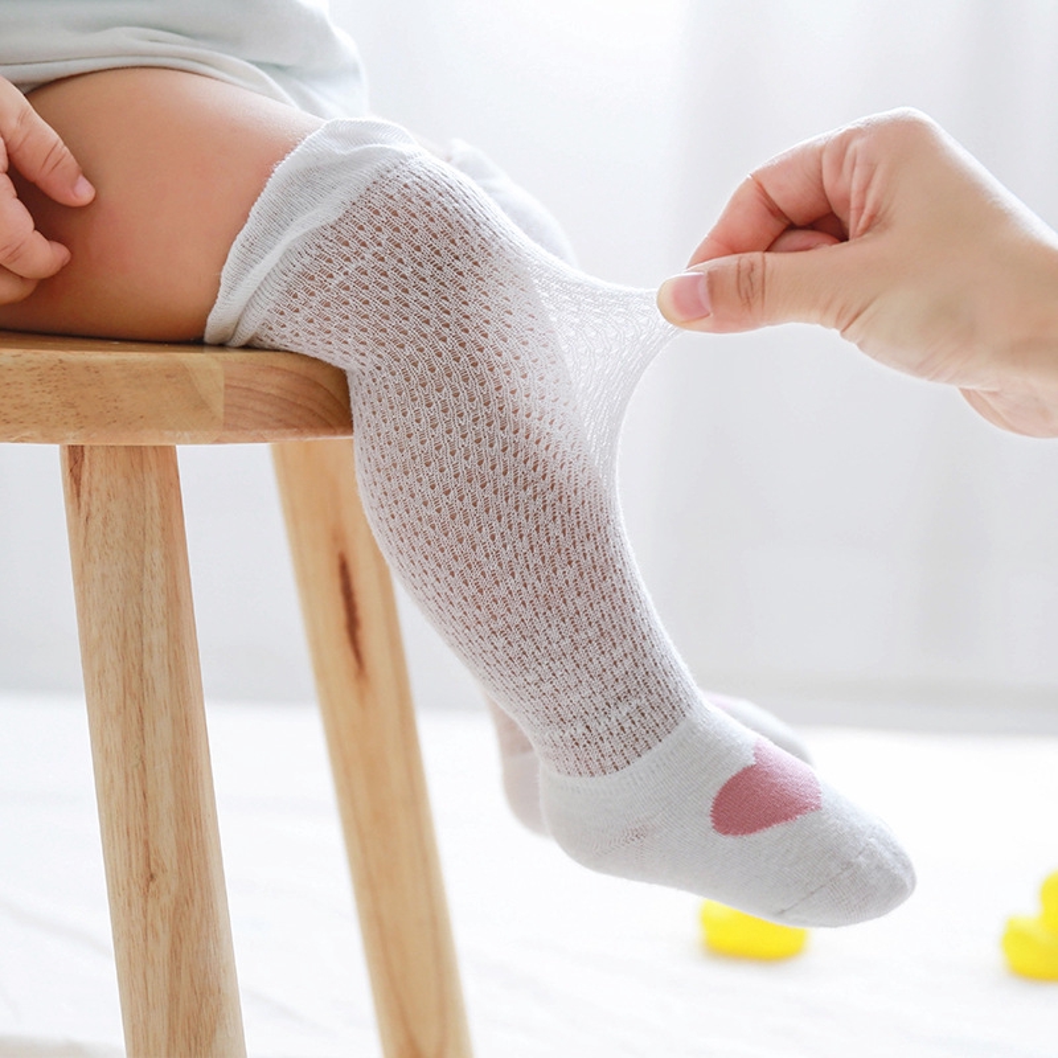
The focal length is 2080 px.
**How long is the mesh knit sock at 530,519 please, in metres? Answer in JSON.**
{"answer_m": 0.285}

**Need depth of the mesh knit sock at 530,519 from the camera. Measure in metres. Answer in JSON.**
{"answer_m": 0.641}

